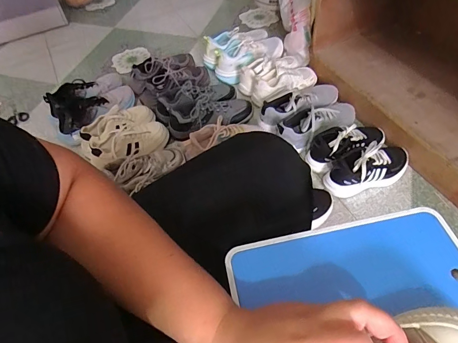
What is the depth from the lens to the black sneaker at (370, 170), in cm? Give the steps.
Edges: (325, 187), (407, 152)
Actual span across the line of sight ≈ 23.8 cm
Span in the image = sqrt((407 - 325)^2 + (187 - 152)^2) = 89 px
Focal length ≈ 330 px
Depth = focal length * actual span / span in the image = 330 * 23.8 / 89 = 88.2 cm
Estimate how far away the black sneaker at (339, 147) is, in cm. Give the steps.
Edges: (307, 163), (379, 128)
Actual span across the line of sight ≈ 22.4 cm
Span in the image = sqrt((379 - 307)^2 + (163 - 128)^2) = 80 px
Depth = focal length * actual span / span in the image = 330 * 22.4 / 80 = 92.4 cm
